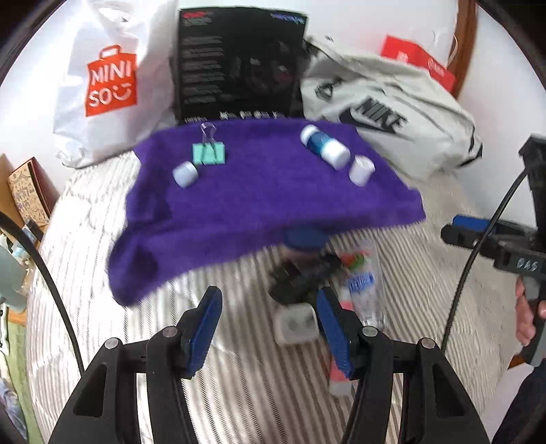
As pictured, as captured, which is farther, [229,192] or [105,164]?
[105,164]

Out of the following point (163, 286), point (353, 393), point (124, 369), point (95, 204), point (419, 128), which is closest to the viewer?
point (124, 369)

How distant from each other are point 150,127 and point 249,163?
7.34 inches

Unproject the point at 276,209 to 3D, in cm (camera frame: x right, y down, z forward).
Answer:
(0.8, -2.9, 22.3)

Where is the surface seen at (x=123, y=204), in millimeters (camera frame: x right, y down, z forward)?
(-183, -40, 213)

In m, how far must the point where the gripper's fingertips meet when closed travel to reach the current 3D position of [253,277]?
0.053

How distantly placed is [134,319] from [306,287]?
0.484 ft

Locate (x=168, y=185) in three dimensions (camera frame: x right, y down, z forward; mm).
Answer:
(-121, -61, 225)

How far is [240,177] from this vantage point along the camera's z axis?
0.816ft

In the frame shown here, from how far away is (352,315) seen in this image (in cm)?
8.4

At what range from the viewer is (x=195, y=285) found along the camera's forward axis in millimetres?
170

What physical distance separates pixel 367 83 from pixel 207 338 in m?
0.438

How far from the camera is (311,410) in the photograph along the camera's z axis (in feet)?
0.382

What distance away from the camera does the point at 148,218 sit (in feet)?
0.530

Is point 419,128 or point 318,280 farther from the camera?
point 419,128

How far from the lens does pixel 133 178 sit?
241 mm

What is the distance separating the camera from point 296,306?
0.467 ft

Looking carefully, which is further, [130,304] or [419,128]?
[419,128]

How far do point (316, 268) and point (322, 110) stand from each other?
32.0cm

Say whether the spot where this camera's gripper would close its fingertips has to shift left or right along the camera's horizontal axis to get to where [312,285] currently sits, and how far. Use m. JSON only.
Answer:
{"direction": "right", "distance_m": 0.034}

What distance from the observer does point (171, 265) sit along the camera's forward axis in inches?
6.49

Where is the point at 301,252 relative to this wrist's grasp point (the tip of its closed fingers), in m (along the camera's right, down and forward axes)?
(0.027, -0.022, 0.042)

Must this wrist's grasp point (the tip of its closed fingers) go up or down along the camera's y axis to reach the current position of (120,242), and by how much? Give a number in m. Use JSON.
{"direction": "up", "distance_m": 0.030}

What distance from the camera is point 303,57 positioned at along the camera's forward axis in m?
0.279

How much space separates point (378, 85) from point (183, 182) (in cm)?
37.4

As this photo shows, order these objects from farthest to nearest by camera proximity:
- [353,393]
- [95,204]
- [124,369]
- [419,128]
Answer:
[419,128] → [95,204] → [353,393] → [124,369]

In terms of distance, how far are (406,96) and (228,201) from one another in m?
0.365
